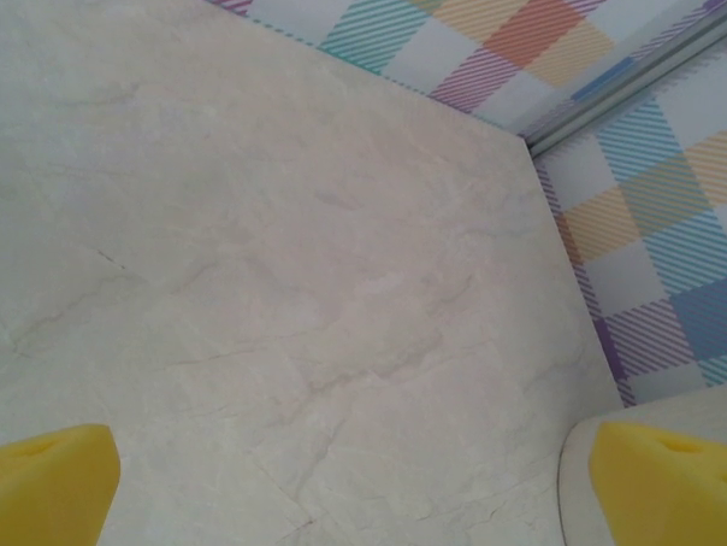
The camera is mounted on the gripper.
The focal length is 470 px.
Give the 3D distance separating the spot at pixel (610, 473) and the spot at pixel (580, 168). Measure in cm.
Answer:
73.9 cm
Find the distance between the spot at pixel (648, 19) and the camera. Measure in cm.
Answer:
58.2 cm
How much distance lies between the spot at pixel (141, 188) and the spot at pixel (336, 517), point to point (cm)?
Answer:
24.5 cm
